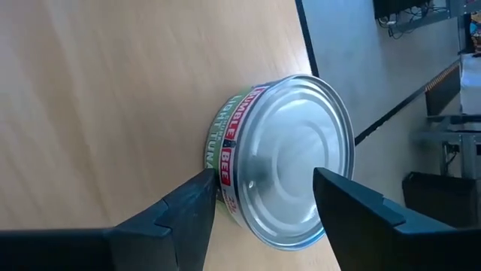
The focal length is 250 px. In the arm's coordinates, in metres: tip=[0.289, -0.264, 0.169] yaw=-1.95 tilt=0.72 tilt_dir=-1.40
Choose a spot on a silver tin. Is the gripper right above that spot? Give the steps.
Silver tin: at (282, 162)
Spot straight below the gripper: (262, 176)
Gap right in the image ≈ 0.013 m
Gap up in the image ≈ 0.005 m
Image right, in the arm's axes = (cos(yaw), sin(yaw)) = (cos(-1.95), sin(-1.95)) = (-0.370, -0.929)
Image up, in the arm's axes = (-sin(yaw), cos(yaw)) = (0.929, -0.370)
Move = gap right × image right + gap up × image up = 0.013 × (-0.370, -0.929) + 0.005 × (0.929, -0.370) = (0.000, -0.014) m
Target = tip + move = (0.289, -0.264) + (0.000, -0.014) = (0.289, -0.278) m
Distance to move = √(0.000² + (-0.014)²) = 0.014 m
Lined up (within 0.02 m)? 0.014 < 0.02, so yes
